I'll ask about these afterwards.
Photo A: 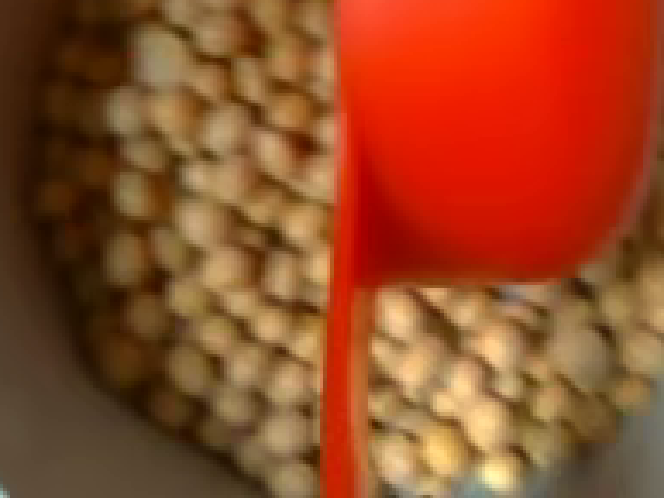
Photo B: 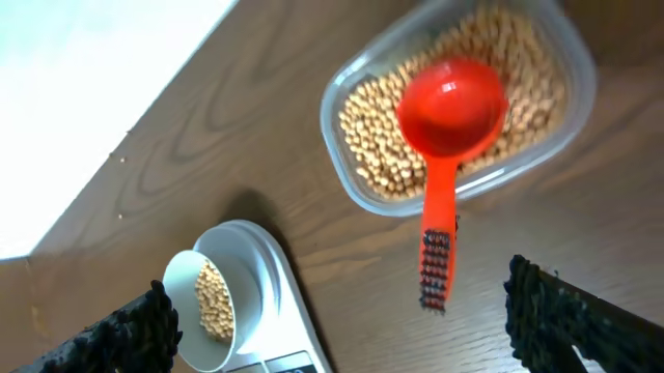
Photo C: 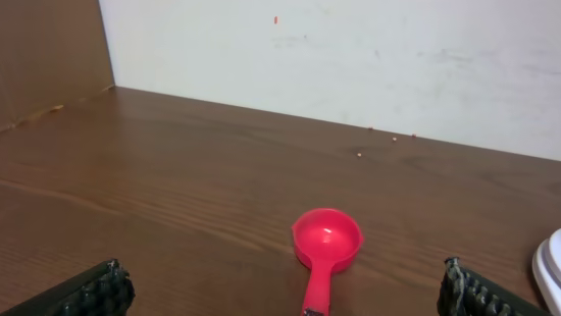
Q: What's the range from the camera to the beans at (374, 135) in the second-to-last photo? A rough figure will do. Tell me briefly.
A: I'd estimate 0.25 meters.
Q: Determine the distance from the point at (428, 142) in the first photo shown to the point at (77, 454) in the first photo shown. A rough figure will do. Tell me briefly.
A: approx 0.05 meters
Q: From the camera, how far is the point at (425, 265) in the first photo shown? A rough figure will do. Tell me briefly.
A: The camera is 0.12 meters from the point at (425, 265) in the first photo shown.
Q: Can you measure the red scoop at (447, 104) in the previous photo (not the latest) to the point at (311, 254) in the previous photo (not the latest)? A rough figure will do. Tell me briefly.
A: About 0.21 meters apart.
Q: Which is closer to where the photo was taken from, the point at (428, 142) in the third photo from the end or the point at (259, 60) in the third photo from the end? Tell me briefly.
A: The nearer one is the point at (428, 142) in the third photo from the end.
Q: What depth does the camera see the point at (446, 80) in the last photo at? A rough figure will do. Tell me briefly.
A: Depth: 0.53 meters.
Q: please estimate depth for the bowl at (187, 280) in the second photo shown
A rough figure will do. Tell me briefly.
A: Estimated at 0.38 meters.
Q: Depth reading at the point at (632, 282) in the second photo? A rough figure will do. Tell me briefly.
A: Its depth is about 0.21 meters.
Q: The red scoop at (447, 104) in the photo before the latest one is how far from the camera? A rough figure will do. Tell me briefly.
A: It's 0.22 meters away.
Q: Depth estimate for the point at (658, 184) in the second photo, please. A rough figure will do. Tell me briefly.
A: 0.21 meters, roughly.
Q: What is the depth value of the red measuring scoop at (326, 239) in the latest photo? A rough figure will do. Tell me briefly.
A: Roughly 0.32 meters.
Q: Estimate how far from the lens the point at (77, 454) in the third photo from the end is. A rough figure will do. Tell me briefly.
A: It's about 0.13 meters away.
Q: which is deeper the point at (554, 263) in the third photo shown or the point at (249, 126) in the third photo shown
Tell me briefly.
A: The point at (249, 126) in the third photo shown is the more distant one.
